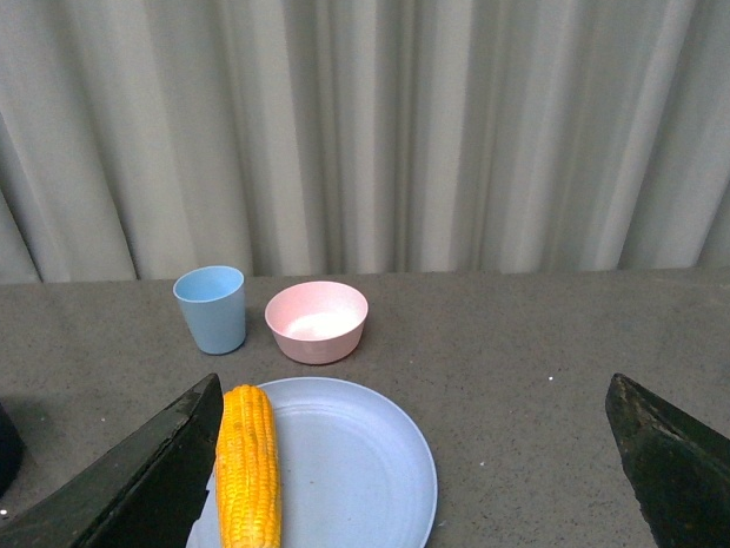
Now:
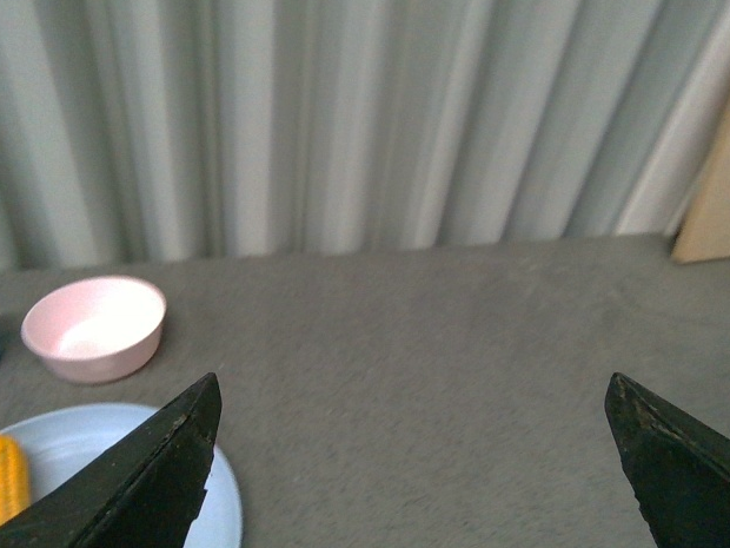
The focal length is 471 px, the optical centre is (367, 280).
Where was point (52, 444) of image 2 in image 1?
[286, 404]
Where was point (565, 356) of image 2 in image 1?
out of view
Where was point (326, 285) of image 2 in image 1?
[506, 300]
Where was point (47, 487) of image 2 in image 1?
[285, 435]
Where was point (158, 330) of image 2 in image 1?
[361, 326]
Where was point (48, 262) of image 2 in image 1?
[272, 271]
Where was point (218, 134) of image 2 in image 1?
[412, 163]
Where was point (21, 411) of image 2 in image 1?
[261, 379]
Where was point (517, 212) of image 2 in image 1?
[719, 234]
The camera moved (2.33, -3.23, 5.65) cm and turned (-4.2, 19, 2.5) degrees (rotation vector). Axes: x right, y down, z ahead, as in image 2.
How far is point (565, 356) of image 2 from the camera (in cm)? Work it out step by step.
In image 1: out of view, so can't triangulate
Depth by eye ≈ 55.8 cm
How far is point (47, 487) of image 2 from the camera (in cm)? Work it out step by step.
In image 1: (285, 435)
Lens distortion: small
Without the rotation = (285, 435) rotated by (4.2, -19, -2.5) degrees = (119, 421)
Shift in x = 119 - 47 = 72 px
Pixels from centre = 119 - 367 = -248 px
Depth = (focal length × move right - pixels from centre × move ahead) / shift = (471 × 2.33 - (-248) × 5.65) / 72 = (1097.43 - (-1401.2)) / 72 = 2498.63 / 72 = 34.7 cm
